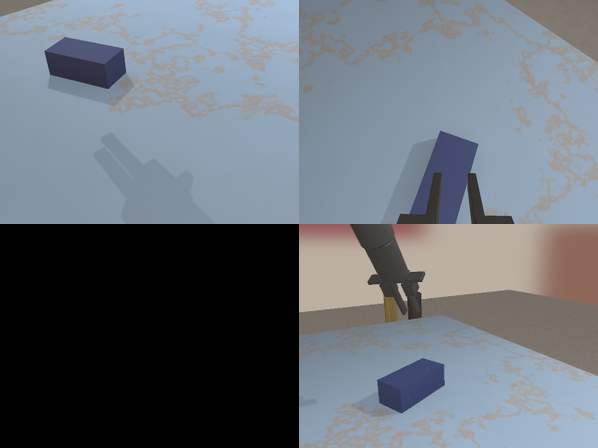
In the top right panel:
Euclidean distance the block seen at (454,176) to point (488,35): 0.273 metres
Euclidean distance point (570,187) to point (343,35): 0.459 metres
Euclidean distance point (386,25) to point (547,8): 1.441 metres
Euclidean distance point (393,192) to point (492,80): 0.241 metres
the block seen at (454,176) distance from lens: 0.234 metres
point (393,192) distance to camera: 0.264 metres
